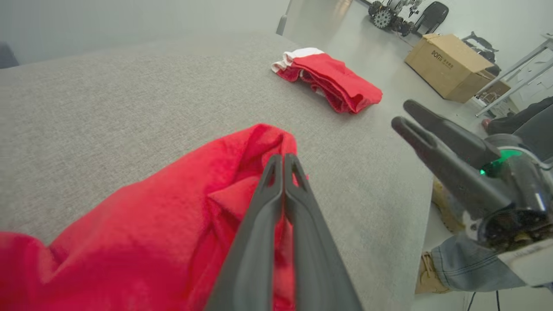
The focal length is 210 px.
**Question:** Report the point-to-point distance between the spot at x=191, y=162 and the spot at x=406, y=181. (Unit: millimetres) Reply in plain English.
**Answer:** The actual distance between the spot at x=191, y=162 and the spot at x=406, y=181 is close to 316 mm.

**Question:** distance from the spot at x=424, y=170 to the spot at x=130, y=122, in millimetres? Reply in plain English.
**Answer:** In the real scene, the spot at x=424, y=170 and the spot at x=130, y=122 are separated by 428 mm, point to point.

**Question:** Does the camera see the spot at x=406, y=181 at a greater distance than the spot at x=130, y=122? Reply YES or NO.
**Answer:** YES

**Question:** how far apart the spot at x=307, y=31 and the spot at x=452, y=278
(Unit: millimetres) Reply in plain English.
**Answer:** Going straight from the spot at x=307, y=31 to the spot at x=452, y=278 covers 2019 mm.

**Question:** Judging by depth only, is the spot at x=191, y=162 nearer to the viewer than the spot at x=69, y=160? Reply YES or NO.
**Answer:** YES

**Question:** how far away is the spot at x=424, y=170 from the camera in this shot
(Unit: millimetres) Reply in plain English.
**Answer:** The distance between the lens and the spot at x=424, y=170 is 355 mm.

